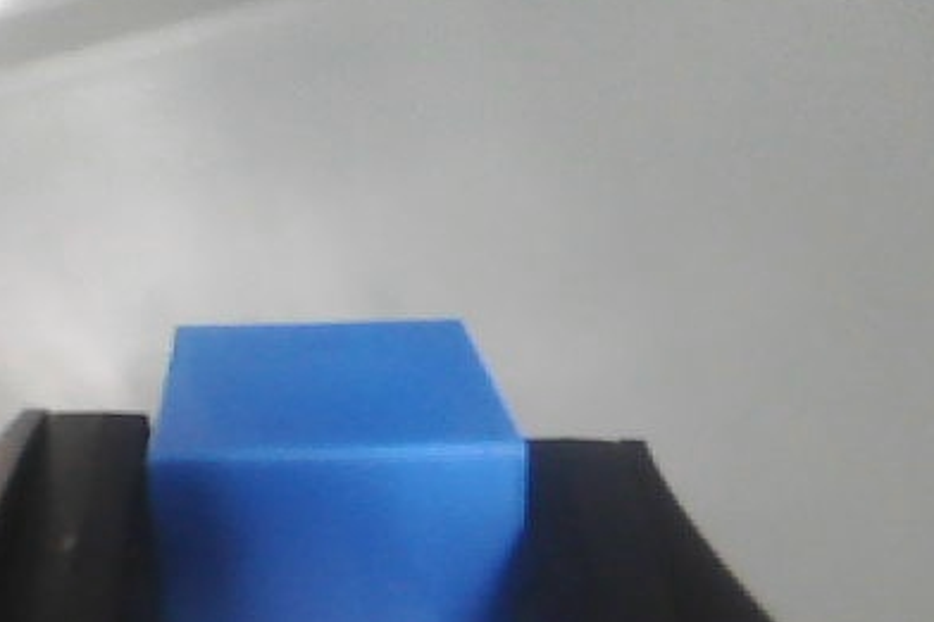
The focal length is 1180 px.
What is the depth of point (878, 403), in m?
0.288
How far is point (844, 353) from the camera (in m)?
0.289
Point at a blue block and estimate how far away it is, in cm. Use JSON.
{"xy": [339, 465], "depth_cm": 10.7}
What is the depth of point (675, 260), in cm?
28.3
